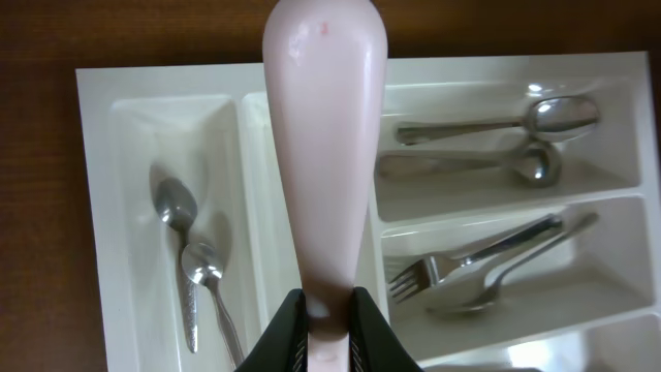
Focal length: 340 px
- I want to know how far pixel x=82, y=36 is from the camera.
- 24.6 cm
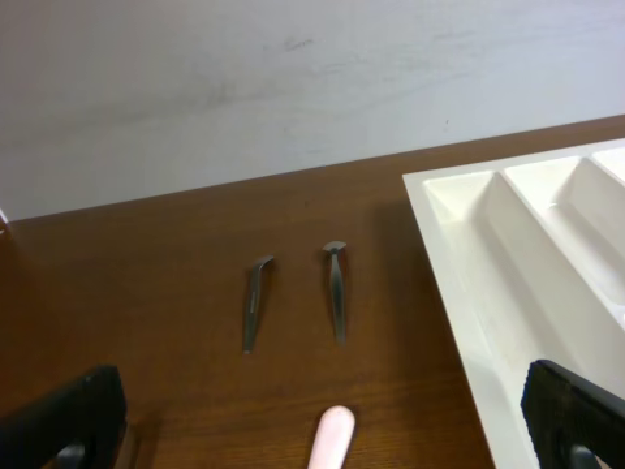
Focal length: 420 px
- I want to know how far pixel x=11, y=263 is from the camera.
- 55.4 cm
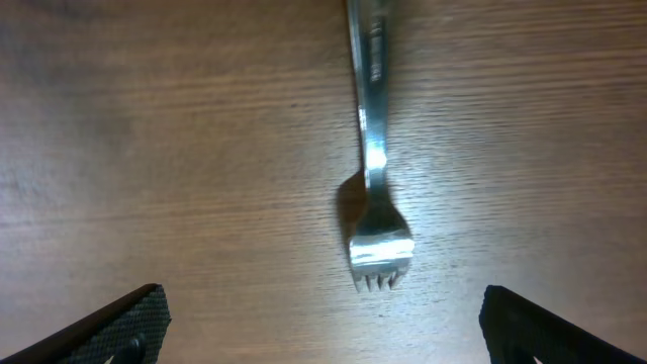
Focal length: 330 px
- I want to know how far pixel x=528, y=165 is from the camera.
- 13.3 cm
